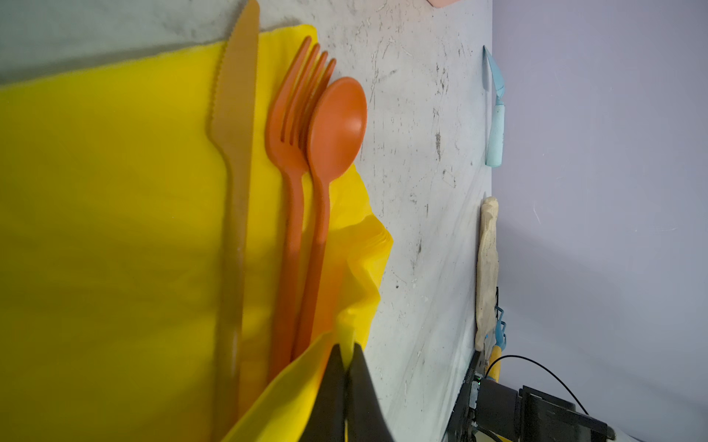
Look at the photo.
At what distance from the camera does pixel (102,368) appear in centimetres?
6.3
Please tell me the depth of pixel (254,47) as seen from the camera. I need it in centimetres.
9.1
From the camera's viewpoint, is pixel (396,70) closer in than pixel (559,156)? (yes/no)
yes
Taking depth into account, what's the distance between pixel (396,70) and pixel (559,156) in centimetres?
53.1
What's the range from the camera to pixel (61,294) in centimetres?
5.7
